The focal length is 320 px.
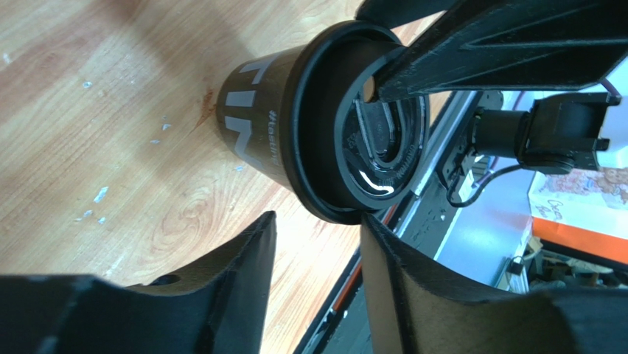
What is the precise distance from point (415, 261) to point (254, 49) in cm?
17.4

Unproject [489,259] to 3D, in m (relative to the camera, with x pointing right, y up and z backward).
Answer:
(0.338, -0.159, -0.630)

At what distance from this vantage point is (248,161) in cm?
17.8

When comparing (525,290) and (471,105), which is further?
(471,105)

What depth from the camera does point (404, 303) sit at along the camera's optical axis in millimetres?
66

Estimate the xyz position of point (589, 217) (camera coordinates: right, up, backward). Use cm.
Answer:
(59.9, -8.2, -69.8)

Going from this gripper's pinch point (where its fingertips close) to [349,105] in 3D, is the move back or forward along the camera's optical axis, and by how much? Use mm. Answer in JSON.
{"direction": "back", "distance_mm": 32}

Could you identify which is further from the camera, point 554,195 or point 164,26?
point 554,195

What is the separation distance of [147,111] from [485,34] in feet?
0.530

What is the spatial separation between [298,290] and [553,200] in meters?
0.709

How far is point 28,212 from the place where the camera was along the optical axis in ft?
0.474

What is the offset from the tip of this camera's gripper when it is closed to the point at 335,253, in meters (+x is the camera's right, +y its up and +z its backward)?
(0.017, -0.051, -0.153)

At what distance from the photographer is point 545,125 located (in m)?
0.360

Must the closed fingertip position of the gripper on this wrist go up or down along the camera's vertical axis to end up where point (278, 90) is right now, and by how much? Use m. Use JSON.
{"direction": "up", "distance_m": 0.055}

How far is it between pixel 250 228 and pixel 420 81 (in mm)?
87

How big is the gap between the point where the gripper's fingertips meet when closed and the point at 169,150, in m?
0.097

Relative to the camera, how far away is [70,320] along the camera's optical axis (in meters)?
0.030

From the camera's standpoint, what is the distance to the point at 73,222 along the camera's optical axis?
6.17 inches

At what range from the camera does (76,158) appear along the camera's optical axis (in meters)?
0.153

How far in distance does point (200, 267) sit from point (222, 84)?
14.3 cm

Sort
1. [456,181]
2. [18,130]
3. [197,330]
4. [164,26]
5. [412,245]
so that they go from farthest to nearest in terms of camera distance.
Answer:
[456,181]
[412,245]
[164,26]
[18,130]
[197,330]

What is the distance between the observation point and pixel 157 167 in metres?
0.179

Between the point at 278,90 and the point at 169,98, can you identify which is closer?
the point at 278,90

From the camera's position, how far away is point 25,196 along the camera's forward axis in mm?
143

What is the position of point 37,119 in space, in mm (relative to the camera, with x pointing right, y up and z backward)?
(-126, 27, -141)

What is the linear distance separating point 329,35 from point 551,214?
86.3 centimetres

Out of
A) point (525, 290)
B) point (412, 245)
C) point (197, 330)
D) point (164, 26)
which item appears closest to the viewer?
point (525, 290)
